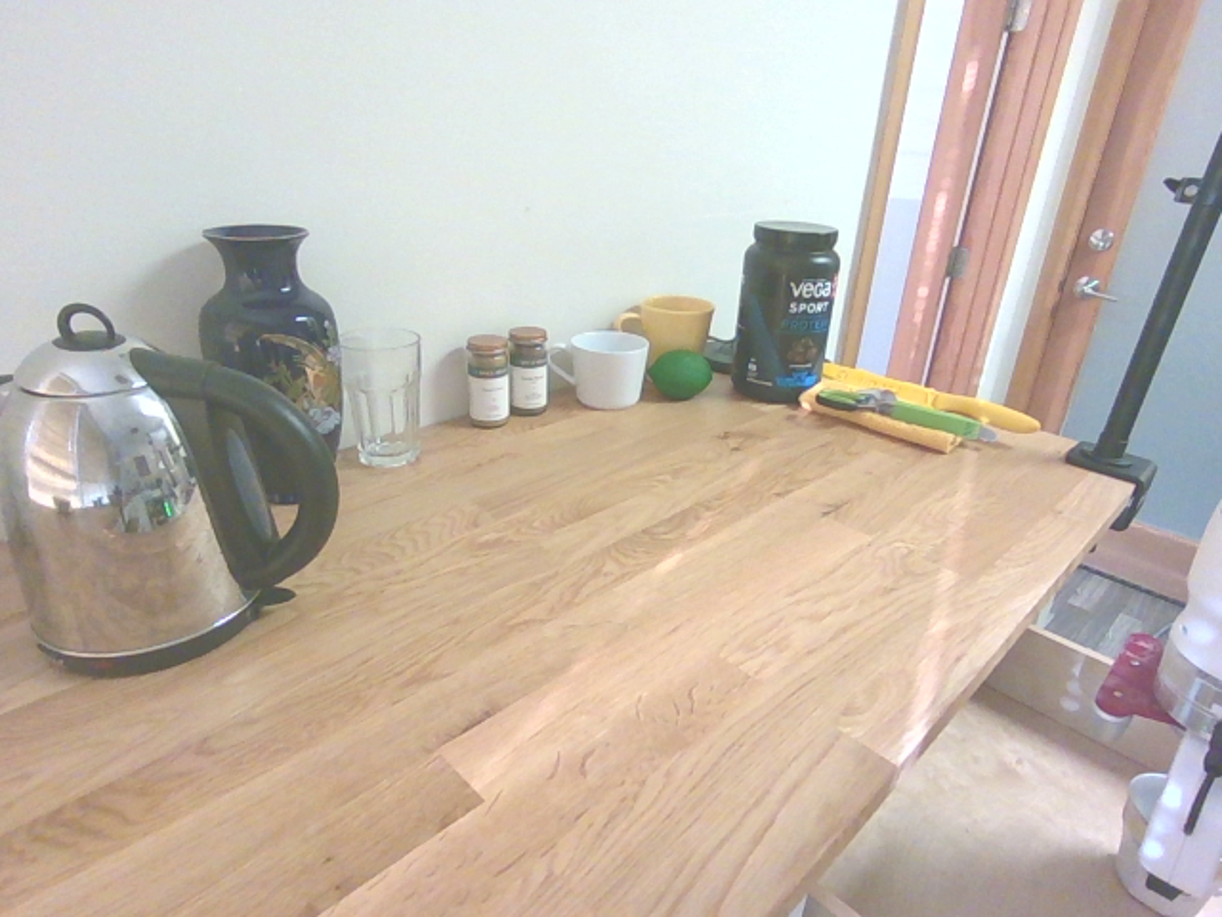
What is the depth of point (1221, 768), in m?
0.435
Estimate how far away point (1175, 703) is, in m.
0.480
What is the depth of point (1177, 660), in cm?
47.7
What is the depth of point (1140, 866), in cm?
46.4
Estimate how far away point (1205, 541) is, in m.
0.455
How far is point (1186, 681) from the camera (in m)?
0.470
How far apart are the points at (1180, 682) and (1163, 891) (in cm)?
20.2
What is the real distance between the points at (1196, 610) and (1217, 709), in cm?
6.1
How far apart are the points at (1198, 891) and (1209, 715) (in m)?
0.103
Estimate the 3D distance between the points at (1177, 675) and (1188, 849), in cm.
10.2
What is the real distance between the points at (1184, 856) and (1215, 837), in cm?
2.3
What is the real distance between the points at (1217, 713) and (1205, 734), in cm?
1.8
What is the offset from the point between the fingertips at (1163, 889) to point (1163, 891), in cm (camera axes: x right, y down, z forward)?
-0.6, -0.4, -0.8
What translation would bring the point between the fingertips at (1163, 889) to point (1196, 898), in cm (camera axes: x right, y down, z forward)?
-6.8, -6.2, -11.6
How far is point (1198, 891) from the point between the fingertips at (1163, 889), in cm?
15.3
